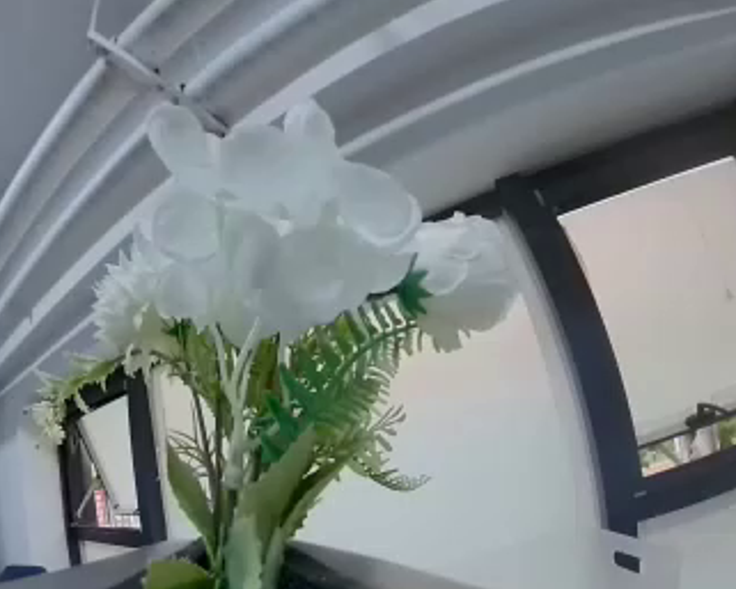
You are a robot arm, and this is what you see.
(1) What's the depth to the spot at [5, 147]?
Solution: 114.3 centimeters.
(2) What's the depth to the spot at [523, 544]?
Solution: 82.1 centimeters.
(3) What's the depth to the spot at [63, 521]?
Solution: 126.6 centimeters.
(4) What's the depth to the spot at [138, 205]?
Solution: 90.4 centimeters.
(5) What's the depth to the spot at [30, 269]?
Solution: 86.7 centimeters.
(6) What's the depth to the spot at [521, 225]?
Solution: 99.4 centimeters.
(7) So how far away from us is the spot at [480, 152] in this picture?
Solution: 90.6 centimeters.
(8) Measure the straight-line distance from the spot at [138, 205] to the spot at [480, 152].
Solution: 96.6 centimeters.
